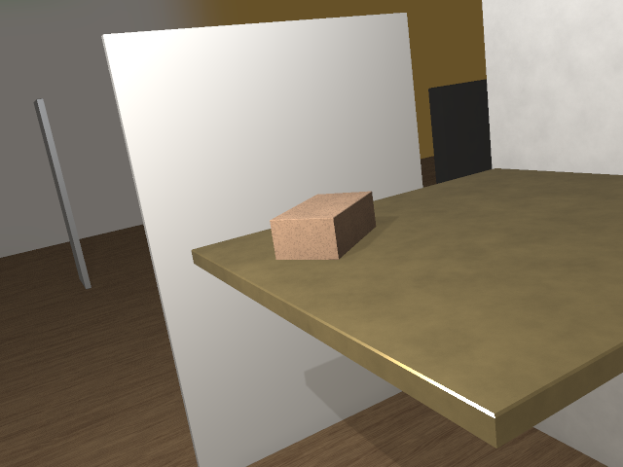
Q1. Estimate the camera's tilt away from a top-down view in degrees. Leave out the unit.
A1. 76

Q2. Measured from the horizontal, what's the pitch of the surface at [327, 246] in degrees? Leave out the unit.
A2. 90

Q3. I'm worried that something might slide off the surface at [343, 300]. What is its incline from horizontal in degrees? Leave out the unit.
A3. 0

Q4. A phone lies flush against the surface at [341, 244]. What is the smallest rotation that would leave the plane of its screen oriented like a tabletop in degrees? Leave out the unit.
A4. 89

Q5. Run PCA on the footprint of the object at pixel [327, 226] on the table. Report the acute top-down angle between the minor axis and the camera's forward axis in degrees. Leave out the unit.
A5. 66

